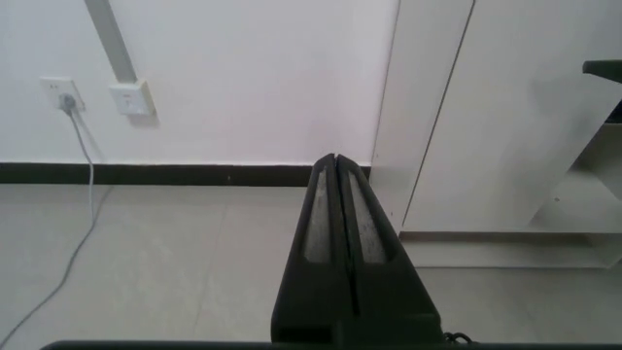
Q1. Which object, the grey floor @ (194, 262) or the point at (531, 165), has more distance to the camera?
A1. the grey floor @ (194, 262)

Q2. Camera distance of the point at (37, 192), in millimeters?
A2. 907 millimeters

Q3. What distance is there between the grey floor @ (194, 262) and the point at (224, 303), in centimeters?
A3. 13.7 centimeters

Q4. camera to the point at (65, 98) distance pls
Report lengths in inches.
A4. 29.9 inches

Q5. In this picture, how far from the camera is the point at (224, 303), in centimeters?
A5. 70.2 centimeters

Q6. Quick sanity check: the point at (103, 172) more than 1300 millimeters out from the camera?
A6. no

